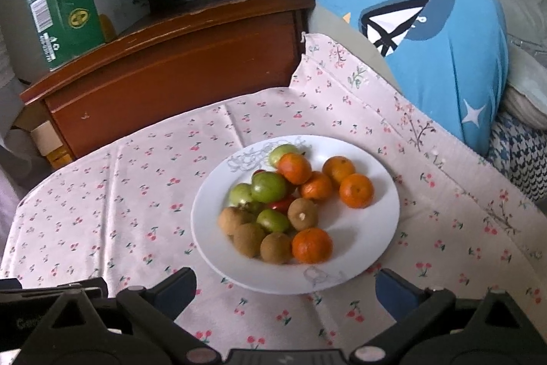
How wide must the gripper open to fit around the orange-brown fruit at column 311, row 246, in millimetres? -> 34 millimetres, roughly.
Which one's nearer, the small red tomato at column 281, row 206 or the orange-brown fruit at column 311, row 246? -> The orange-brown fruit sits closer.
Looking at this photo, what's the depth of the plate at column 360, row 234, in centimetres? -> Roughly 25.4 centimetres from the viewpoint.
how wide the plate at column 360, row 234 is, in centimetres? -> My estimate is 20.6 centimetres.
